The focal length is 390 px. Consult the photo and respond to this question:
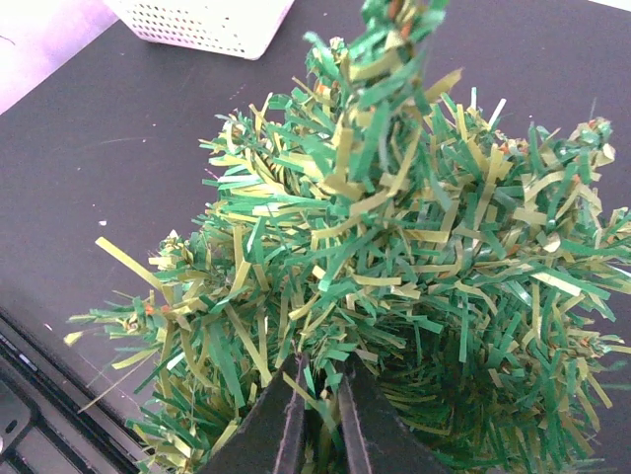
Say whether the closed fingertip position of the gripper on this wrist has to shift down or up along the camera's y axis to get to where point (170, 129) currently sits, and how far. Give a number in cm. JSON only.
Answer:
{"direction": "up", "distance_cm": 16.4}

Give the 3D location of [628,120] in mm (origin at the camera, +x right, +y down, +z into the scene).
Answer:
(345, -127, 415)

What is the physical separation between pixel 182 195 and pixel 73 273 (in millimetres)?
135

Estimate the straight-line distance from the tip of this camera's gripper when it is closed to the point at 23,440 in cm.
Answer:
36.1

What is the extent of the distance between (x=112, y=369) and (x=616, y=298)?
450mm

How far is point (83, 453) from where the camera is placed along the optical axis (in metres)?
0.315

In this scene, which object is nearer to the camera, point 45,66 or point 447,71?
point 447,71

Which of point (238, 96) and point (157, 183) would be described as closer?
point (157, 183)

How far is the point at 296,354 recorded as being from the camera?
8.9 cm

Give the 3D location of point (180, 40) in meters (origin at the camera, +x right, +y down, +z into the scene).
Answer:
(-0.174, -0.263, 0.511)

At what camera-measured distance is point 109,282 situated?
382 mm

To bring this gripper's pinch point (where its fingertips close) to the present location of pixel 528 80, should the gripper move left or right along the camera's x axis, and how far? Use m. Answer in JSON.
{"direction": "right", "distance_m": 0.255}

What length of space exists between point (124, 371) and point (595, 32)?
0.657 meters

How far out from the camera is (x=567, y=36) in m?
0.479

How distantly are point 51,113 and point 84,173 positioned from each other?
0.124 metres

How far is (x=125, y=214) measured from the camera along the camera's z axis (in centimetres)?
41.6

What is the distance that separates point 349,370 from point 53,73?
0.635 m

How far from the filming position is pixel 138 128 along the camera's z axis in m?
0.471

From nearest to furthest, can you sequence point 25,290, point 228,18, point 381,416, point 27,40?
point 381,416 < point 25,290 < point 228,18 < point 27,40

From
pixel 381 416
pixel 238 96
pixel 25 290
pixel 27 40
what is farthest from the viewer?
pixel 27 40

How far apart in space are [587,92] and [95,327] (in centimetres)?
58.3

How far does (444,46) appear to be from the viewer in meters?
0.489

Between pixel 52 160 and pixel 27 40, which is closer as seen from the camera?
pixel 52 160

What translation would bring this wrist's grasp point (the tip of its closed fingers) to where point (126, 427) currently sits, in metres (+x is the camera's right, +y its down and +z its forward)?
(-0.158, 0.126, 0.226)

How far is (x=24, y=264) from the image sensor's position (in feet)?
1.313

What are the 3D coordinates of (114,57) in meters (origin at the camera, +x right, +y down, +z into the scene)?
(-0.276, -0.253, 0.535)

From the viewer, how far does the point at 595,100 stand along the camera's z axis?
0.432m
